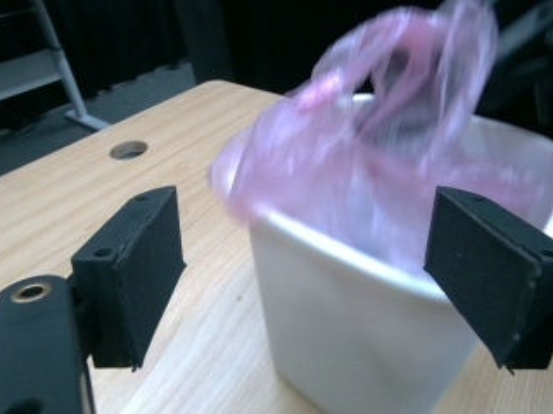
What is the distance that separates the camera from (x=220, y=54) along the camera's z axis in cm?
148.5

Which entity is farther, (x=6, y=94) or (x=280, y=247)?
(x=6, y=94)

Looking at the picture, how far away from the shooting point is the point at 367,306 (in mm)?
136

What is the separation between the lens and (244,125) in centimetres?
53.6

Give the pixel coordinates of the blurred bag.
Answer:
(375, 147)

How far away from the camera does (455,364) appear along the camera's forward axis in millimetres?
149

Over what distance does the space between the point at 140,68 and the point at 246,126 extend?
86.37 inches

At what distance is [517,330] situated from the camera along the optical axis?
65 mm

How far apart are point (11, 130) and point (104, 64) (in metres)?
0.633

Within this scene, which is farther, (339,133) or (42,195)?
(42,195)

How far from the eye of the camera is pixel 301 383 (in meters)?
0.229

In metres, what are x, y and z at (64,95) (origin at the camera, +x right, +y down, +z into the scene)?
(-1.197, -0.631, 2.091)

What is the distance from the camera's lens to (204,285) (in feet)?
1.024

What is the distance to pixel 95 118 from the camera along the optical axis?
2.000m

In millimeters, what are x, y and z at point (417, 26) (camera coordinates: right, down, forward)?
(51, -66, 135)

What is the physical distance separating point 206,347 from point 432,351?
0.176 metres

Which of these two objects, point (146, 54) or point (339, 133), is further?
point (146, 54)

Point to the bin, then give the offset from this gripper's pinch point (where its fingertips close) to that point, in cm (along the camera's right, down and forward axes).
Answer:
[358, 318], offset (2.2, 3.7, 3.2)

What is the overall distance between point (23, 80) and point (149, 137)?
5.484 ft
